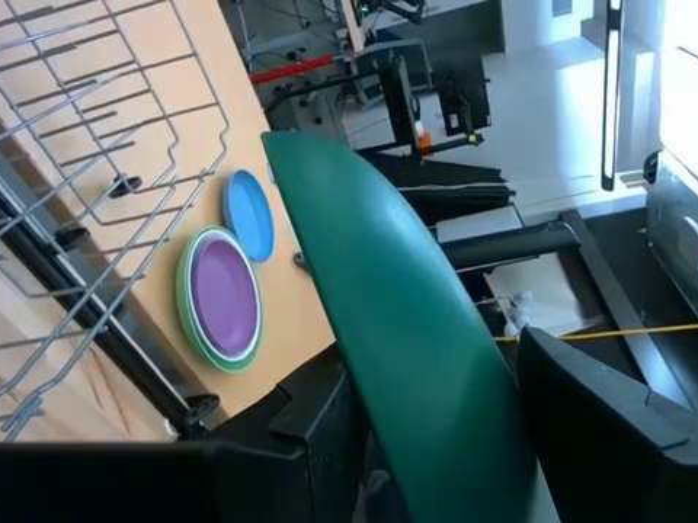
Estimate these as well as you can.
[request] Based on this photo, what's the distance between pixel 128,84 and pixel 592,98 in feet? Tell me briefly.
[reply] The direct distance between pixel 128,84 and pixel 592,98 works out to 12.6 feet.
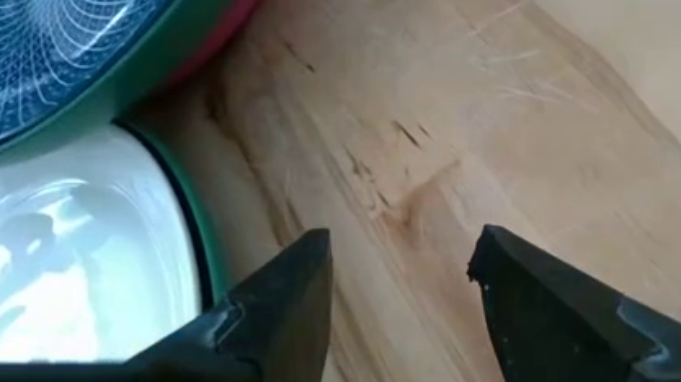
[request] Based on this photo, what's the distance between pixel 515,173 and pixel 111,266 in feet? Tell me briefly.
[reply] The direct distance between pixel 515,173 and pixel 111,266 works out to 0.6 feet.
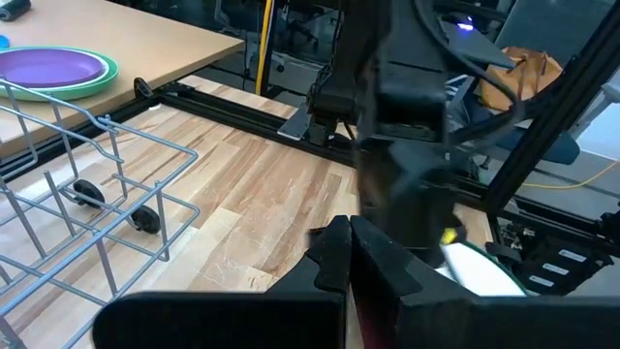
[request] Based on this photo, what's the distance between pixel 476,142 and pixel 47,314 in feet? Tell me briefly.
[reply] The direct distance between pixel 476,142 and pixel 47,314 works out to 2.1 feet.
